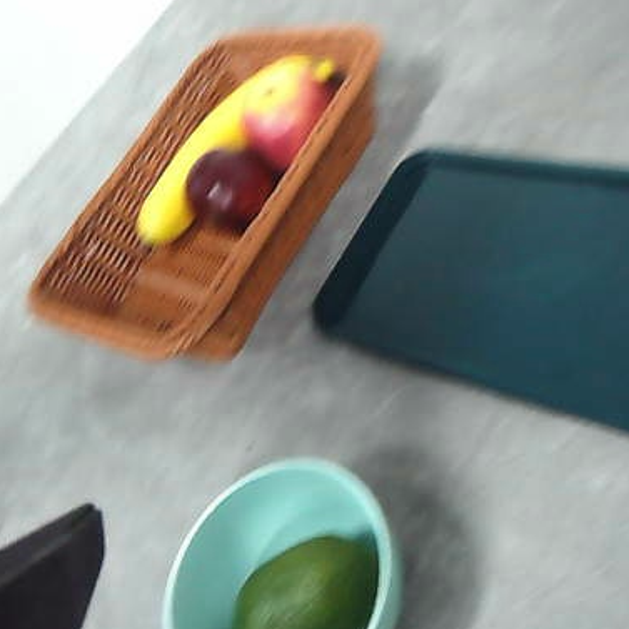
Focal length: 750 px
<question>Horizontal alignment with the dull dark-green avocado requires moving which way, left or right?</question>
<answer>Left</answer>
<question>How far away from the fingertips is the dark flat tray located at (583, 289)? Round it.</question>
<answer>About 13 in</answer>
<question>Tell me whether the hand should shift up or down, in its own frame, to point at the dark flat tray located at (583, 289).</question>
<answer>Down</answer>
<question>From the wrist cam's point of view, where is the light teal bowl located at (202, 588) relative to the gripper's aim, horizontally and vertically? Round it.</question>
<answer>4 in left and 7 in down</answer>
